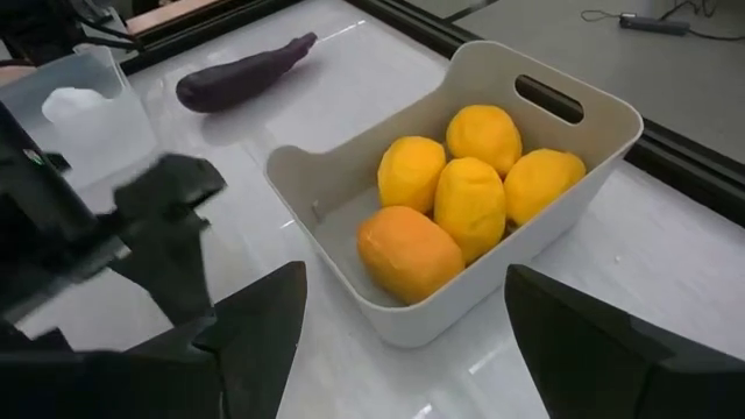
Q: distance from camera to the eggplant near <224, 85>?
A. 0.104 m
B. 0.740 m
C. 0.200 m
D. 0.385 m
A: D. 0.385 m
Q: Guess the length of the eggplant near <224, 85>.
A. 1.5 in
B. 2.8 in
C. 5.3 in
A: C. 5.3 in
